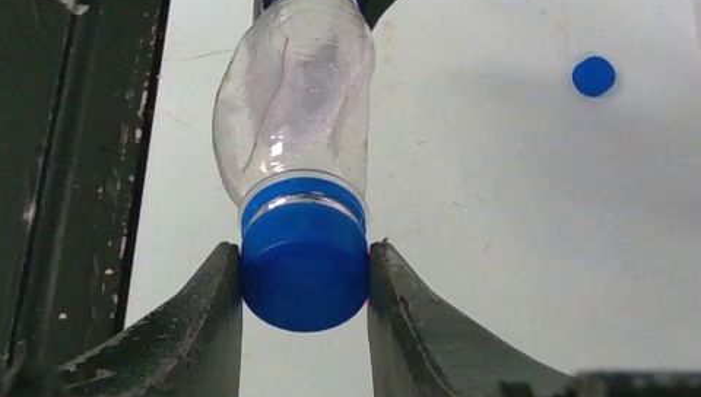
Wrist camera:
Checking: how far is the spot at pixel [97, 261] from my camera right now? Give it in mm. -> Close to 399 mm.
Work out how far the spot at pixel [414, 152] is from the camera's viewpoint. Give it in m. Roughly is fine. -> 0.46 m or so.
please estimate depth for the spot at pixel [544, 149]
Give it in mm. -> Close to 482 mm.
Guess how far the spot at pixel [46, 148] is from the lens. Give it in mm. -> Roughly 404 mm from the viewpoint.
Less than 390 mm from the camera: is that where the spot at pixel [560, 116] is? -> no
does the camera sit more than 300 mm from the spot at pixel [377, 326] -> no
